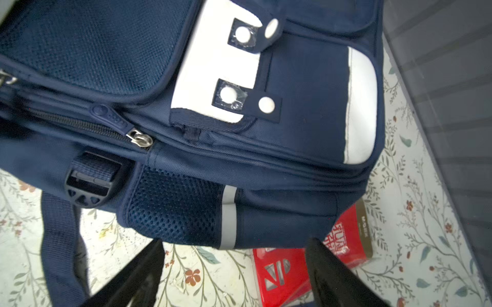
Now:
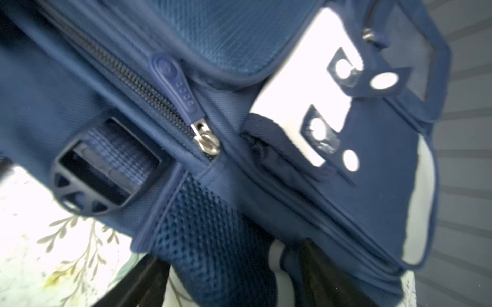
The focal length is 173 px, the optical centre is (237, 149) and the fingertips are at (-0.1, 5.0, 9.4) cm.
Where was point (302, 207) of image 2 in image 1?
[233, 155]
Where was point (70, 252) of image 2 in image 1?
[107, 217]
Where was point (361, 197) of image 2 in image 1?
[287, 128]
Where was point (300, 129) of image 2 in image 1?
[212, 102]
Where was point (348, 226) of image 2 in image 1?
[277, 155]
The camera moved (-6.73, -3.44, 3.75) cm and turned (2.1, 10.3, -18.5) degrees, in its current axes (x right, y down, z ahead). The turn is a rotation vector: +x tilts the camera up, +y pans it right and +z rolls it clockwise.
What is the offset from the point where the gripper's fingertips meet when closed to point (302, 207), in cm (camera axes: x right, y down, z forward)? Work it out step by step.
Same point in image 1: (233, 155)
Lens distortion: small
With the camera's turn undone = (233, 155) rotated by (-2.1, -10.3, 18.5) degrees = (199, 155)
Parallax in x = 199 - 302 = -103 px
Pixels from centre = 199 - 237 = -38 px
Depth = (focal length × move right - pixels from centre × move ahead) / parallax = (173 × (-6.73) - (-38) × 3.75) / (-103) = (-1164.29 - (-142.5)) / (-103) = -1021.79 / (-103) = 9.9 cm
Right of the camera ≈ 3.7 cm
Down from the camera ≈ 3.1 cm
Offset = (right, down, depth) - fingertips = (3.7, 3.1, 9.9) - (-0.1, 5.0, 9.4) = (3.8, -1.9, 0.5) cm
Between the fingers? maybe
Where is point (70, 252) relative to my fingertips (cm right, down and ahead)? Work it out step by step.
Same point in image 1: (107, 217)
Lens distortion: small
With the camera's turn undone = (107, 217) rotated by (-2.1, -10.3, 18.5) degrees = (28, 178)
Parallax in y = 178 - 252 = -74 px
Pixels from centre = 178 - 149 = 29 px
Depth = (focal length × move down - pixels from centre × move ahead) / parallax = (173 × (-3.44) - 29 × 3.75) / (-74) = (-595.12 - 108.75) / (-74) = -703.87 / (-74) = 9.5 cm
Right of the camera ≈ -9.2 cm
Down from the camera ≈ 5.3 cm
Offset = (right, down, depth) - fingertips = (-9.2, 5.3, 9.5) - (-0.1, 5.0, 9.4) = (-9.1, 0.3, 0.1) cm
Between the fingers? no
